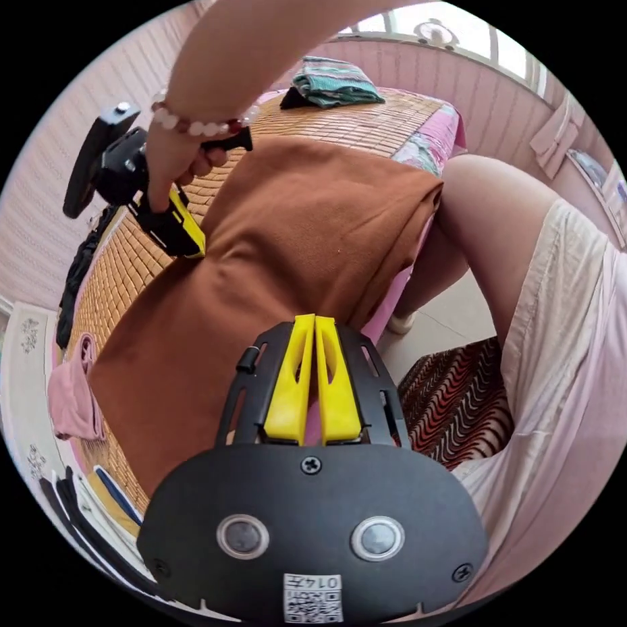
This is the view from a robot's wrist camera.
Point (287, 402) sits 2.8 inches from the camera.
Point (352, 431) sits 2.4 inches from the camera.
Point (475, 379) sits 8.7 inches from the camera.
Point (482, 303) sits 26.0 inches from the camera.
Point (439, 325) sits 26.2 inches from the camera.
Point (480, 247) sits 7.6 inches from the camera.
